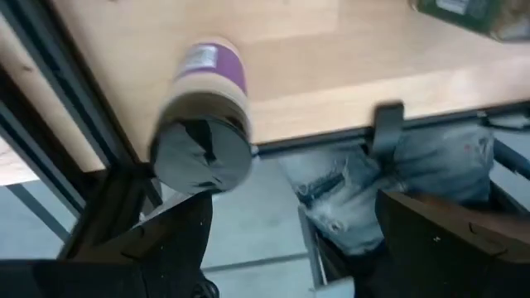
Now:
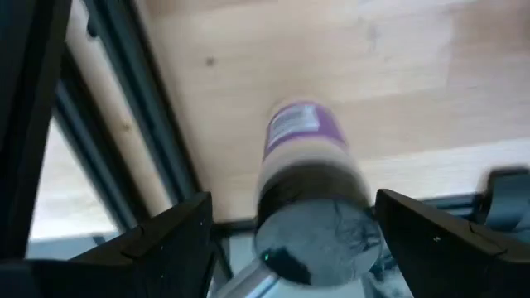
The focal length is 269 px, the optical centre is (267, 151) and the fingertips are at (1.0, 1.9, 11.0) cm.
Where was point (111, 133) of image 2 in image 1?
[9, 75]
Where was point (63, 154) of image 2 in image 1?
out of view
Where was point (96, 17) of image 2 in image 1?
out of view
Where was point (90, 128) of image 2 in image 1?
out of view
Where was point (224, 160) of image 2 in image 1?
[140, 102]
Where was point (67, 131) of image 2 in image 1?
out of view
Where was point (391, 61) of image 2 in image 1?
[290, 4]
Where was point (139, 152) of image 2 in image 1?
[47, 96]
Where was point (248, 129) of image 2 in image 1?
[159, 72]
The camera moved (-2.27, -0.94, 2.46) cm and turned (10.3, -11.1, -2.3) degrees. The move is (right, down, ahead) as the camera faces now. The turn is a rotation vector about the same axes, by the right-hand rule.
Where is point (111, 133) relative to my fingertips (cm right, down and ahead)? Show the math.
Match in image 1: (9, 75)
Lens distortion: small
Corrected for the turn = (9, 75) rotated by (-10.3, 11.1, 2.3) degrees = (102, 125)
Parallax in x = 102 - 111 = -9 px, too small to triangulate
Depth by eye ≈ 20.0 cm
Right of the camera = (x - centre x) * depth / focal length = (111 - 267) * 20.0 / 269 = -11.6 cm
Down from the camera = (y - centre y) * depth / focal length = (133 - 151) * 20.0 / 269 = -1.3 cm
From the fingertips = (right, down, depth) - fingertips = (-11.6, -1.3, 20.0) - (1.0, 1.9, 11.0) = (-12.6, -3.2, 9.0) cm
Would closing now pinch that exact spot? no
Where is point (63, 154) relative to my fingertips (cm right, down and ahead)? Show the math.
Match in image 1: out of view, so can't triangulate
Depth by eye ≈ 20.7 cm
Right of the camera ≈ -15.9 cm
Down from the camera ≈ 0.2 cm
From the fingertips = (right, down, depth) - fingertips = (-15.9, 0.2, 20.7) - (1.0, 1.9, 11.0) = (-16.9, -1.7, 9.7) cm
Would closing now pinch that exact spot? no
